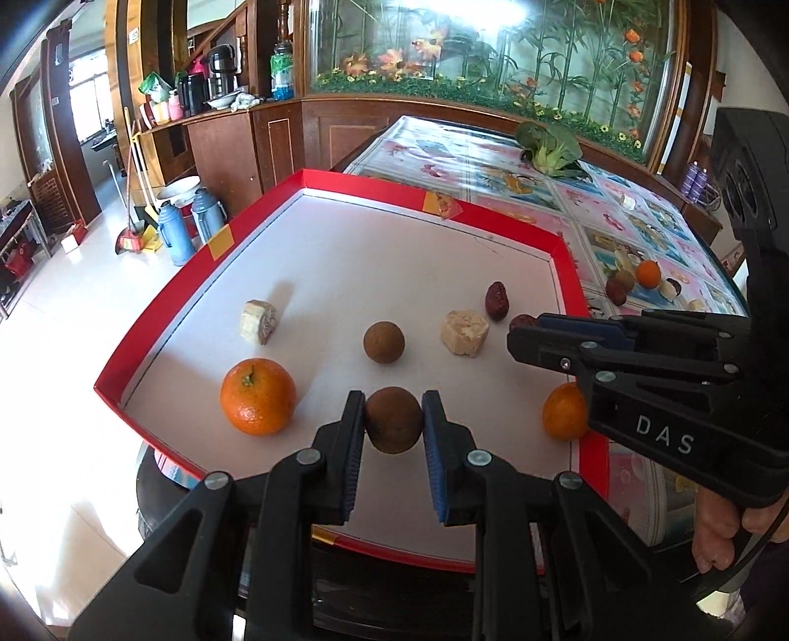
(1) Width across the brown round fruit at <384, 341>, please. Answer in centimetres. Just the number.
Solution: 2.1
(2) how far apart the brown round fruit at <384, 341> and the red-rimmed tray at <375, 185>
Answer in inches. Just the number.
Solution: 6.9
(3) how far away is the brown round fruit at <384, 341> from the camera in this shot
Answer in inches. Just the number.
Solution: 5.8
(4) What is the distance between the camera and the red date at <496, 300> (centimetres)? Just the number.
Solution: 18.8
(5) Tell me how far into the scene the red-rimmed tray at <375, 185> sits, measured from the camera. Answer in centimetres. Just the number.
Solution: 25.8
